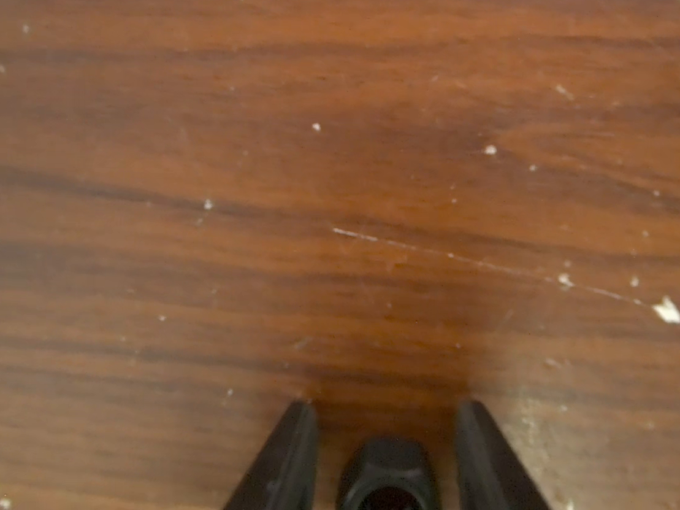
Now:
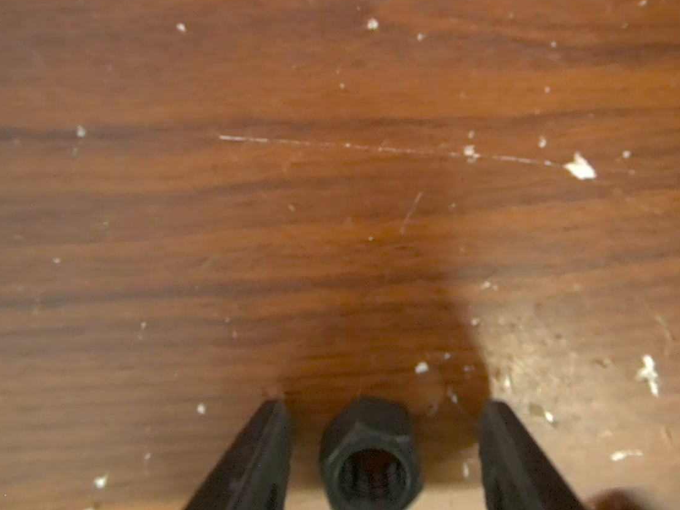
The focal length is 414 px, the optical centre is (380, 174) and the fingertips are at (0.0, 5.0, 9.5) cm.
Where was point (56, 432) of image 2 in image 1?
[126, 481]
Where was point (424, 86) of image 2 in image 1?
[529, 213]
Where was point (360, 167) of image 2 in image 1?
[458, 278]
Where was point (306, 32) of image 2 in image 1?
[428, 148]
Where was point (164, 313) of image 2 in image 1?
[251, 385]
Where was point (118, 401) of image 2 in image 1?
[190, 459]
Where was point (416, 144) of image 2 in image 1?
[514, 264]
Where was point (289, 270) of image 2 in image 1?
[376, 364]
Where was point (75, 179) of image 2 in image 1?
[194, 246]
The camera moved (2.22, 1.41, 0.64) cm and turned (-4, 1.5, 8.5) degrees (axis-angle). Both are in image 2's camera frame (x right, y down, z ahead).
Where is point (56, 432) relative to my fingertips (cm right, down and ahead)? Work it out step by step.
Match in image 1: (126, 481)
Lens distortion: small
Without the rotation = (126, 481) rotated by (4, -1.5, -8.5) degrees = (169, 475)
Parallax in x = 169 − 56 = 113 px
Pixels from centre = 169 − 380 = -211 px
Depth = (focal length × move right − pixels from centre × move ahead) / parallax = (414 × 2.22 − (-211) × 0.64) / 113 = (919.08 − (-135.04)) / 113 = 1054.12 / 113 = 9.3 cm
Right of the camera ≈ -7.3 cm
Down from the camera ≈ 5.4 cm
From the fingertips = (right, down, depth) − fingertips = (-7.3, 5.4, 9.3) − (0.0, 5.0, 9.5) = (-7.3, 0.4, -0.2) cm
Between the fingers? no
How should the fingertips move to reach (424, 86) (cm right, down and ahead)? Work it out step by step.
Match in image 1: (529, 213)
Lens distortion: small
Without the rotation = (529, 213) rotated by (4, -1.5, -8.5) degrees = (519, 163)
Parallax in x = 519 − 424 = 95 px
Pixels from centre = 519 − 380 = 139 px
Depth = (focal length × move right − pixels from centre × move ahead) / parallax = (414 × 2.22 − 139 × 0.64) / 95 = (919.08 − 88.96) / 95 = 830.12 / 95 = 8.7 cm
Right of the camera ≈ 0.9 cm
Down from the camera ≈ -1.7 cm
From the fingertips = (right, down, depth) − fingertips = (0.9, -1.7, 8.7) − (0.0, 5.0, 9.5) = (0.9, -6.7, -0.8) cm
Between the fingers? no
